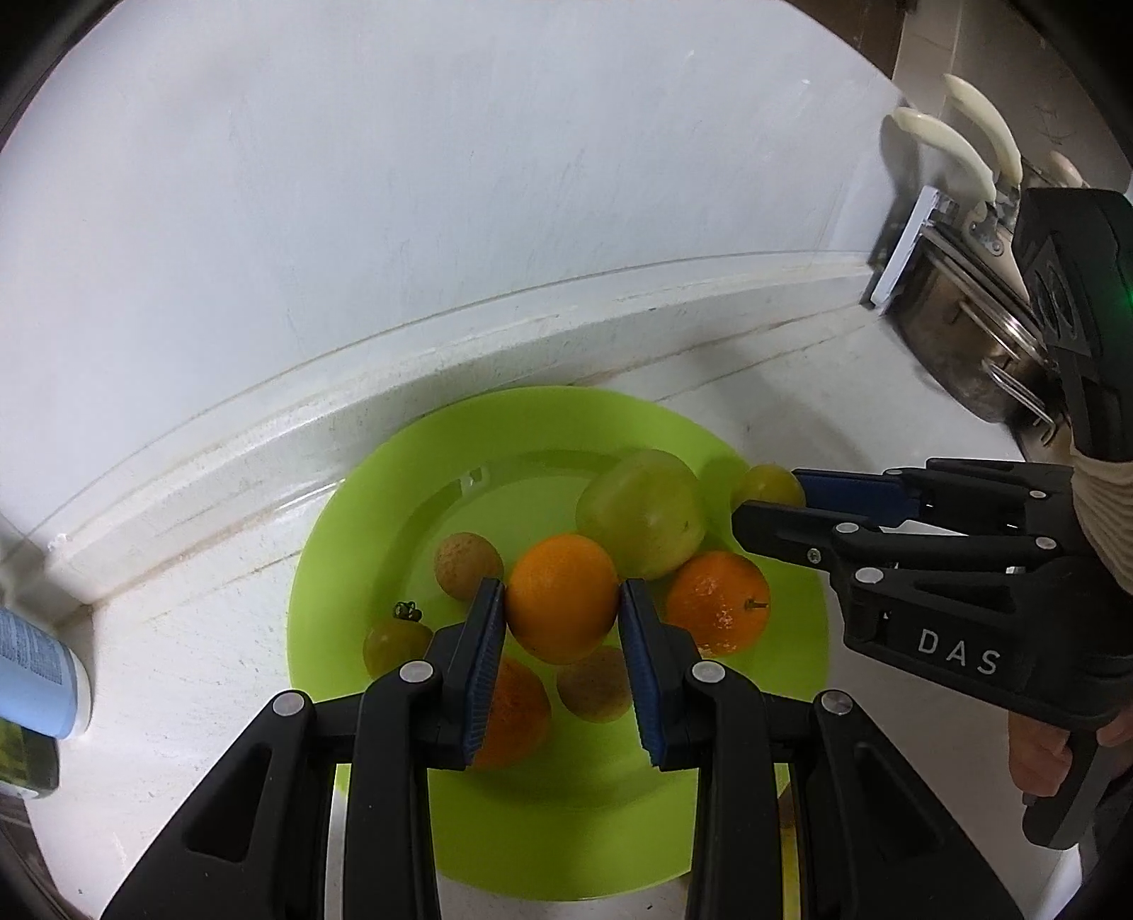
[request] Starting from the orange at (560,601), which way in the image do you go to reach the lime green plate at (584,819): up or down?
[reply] down
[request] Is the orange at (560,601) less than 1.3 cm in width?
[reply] no
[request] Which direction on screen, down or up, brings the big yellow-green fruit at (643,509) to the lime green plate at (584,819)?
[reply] down
